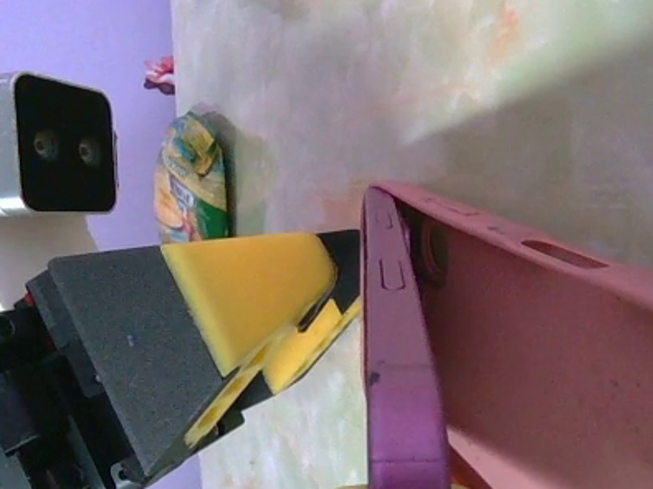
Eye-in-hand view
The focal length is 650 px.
the surface at column 240, row 78 camera range = 36.1 centimeters.
the surface at column 587, row 410 → the phone case @ column 637, row 413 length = 1.2 centimeters.
the surface at column 587, row 410 depth estimate = 12.0 centimeters.
the surface at column 91, row 166 distance from the surface at column 70, row 106 = 2.0 centimeters.
camera range to the surface at column 128, row 479 = 17.2 centimeters.
est. distance the surface at column 419, row 413 to the surface at column 240, row 78 = 32.0 centimeters.
point-to-point distance the surface at column 83, row 403–the surface at column 128, row 479 = 2.4 centimeters.
the phone case @ column 637, row 413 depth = 10.9 centimeters.
